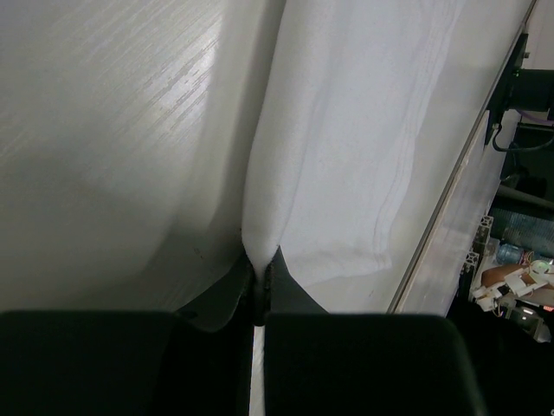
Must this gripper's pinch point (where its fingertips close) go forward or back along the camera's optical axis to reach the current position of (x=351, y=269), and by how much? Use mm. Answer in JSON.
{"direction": "forward", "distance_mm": 99}

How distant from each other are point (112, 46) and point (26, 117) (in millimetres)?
26

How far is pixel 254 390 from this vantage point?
65 millimetres

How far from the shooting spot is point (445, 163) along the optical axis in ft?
1.31

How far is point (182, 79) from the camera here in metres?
0.10

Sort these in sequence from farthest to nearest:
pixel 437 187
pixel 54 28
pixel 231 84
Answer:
pixel 437 187, pixel 231 84, pixel 54 28

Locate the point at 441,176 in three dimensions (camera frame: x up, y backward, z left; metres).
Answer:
(0.041, -0.399, -0.193)

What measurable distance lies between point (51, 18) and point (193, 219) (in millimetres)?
67

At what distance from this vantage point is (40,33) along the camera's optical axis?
7.1 centimetres

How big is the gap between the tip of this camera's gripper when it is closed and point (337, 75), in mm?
88

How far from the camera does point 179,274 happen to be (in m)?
0.12

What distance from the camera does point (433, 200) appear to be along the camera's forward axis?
1.327 feet

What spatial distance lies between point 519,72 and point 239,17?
0.60 m

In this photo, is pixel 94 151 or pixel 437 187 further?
pixel 437 187

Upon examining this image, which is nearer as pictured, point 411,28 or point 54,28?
point 54,28

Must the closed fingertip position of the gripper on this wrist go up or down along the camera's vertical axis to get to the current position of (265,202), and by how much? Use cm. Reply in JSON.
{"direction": "up", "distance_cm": 2.0}

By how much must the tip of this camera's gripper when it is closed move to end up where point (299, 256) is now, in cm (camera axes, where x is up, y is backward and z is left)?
(-0.7, -3.2, -1.8)

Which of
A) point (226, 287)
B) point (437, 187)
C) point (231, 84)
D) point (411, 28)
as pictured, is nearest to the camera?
point (226, 287)

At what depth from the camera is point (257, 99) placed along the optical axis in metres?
0.13

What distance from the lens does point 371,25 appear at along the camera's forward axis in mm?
172

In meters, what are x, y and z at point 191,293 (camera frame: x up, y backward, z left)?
(-0.031, -0.129, 0.032)

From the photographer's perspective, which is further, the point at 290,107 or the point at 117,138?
the point at 290,107

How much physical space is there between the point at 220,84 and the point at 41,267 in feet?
0.24

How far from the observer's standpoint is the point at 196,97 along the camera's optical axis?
10.5 cm

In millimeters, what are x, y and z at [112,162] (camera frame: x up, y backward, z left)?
(13, -90, 44)

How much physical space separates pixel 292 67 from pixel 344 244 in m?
0.13
